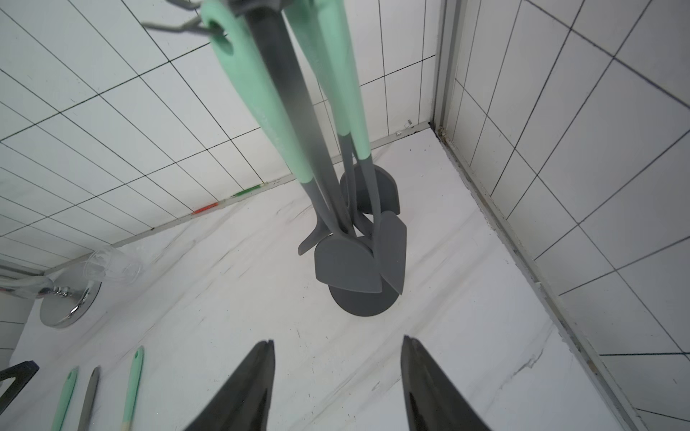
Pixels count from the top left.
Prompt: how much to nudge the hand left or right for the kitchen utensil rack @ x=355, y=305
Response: From here, 1.3in right.

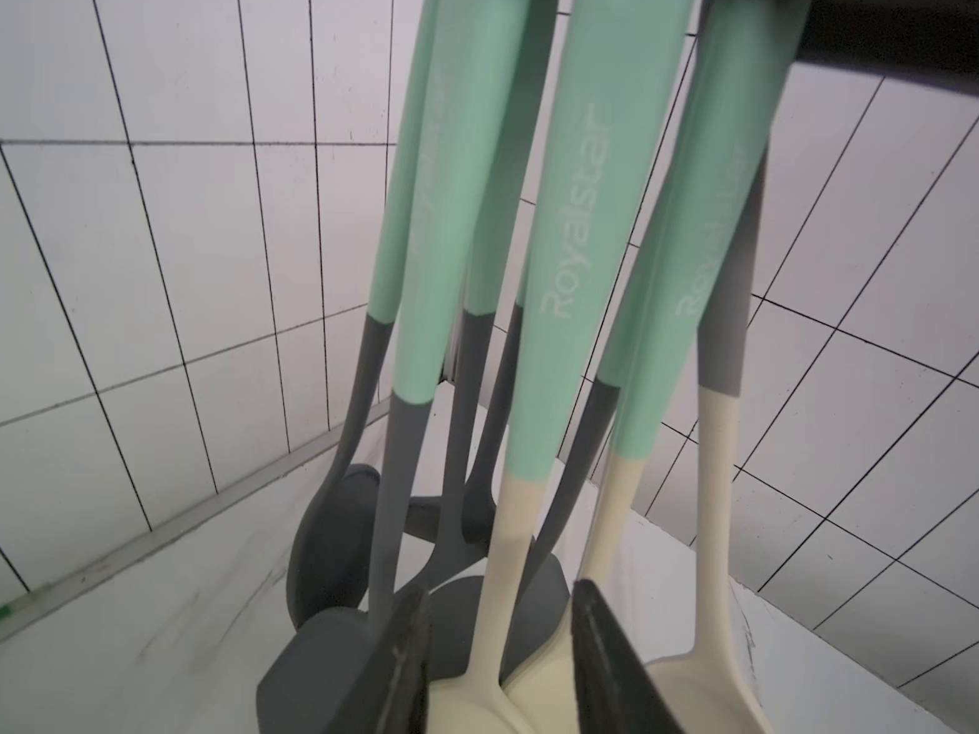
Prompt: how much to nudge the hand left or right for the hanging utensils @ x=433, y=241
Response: From here, 0.5in left.

